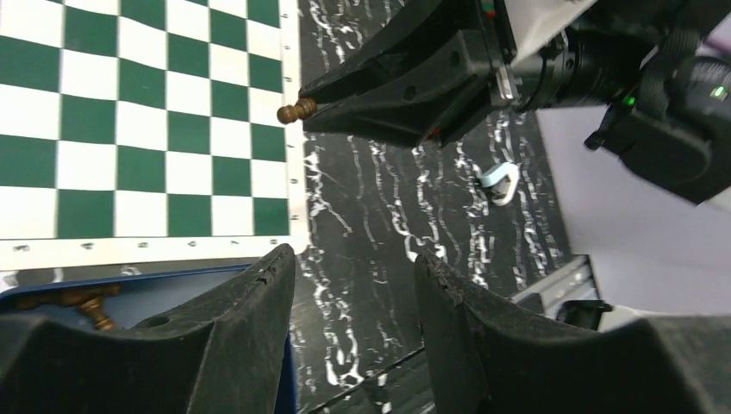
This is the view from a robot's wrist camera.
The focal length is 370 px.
Could you estimate how far pixel column 507, row 141 is from the camera? Round it. Answer: 61 cm
Is it pixel column 712, row 57 or pixel column 548, row 384 that's closer to the camera? Answer: pixel column 548, row 384
Tell me if pixel column 146, row 141 is nearer to the camera than 80 cm. Reply YES or NO. Answer: YES
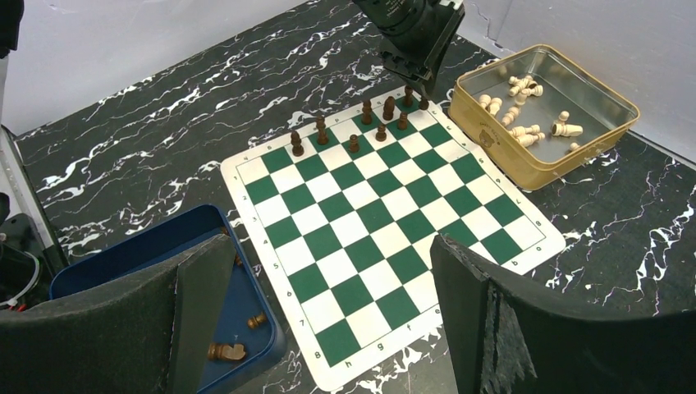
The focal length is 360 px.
Could you estimate how far pixel column 60, row 194 is from the camera? Round it. Answer: 49 cm
Is it pixel column 618, row 132 or pixel column 610, row 373 that's closer to the camera? Answer: pixel column 610, row 373
Tell me if pixel column 368, row 116 is nearer to the camera than 25 cm. Reply YES or NO. Answer: NO
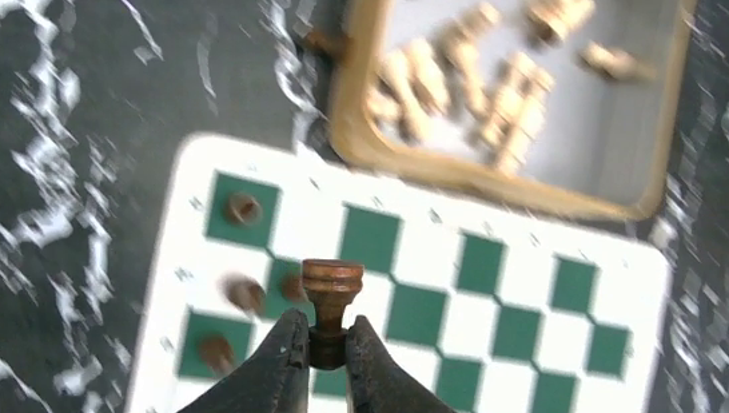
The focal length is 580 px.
Could you estimate how far pixel column 395, row 278 is from the camera? Round it. Answer: 34 cm
Is it pixel column 44, row 269 or pixel column 526, row 402 that's closer to the camera? Answer: pixel column 44, row 269
Tell me if pixel column 630, row 123 is nearer to the camera than 15 cm. Reply YES or NO. Answer: NO
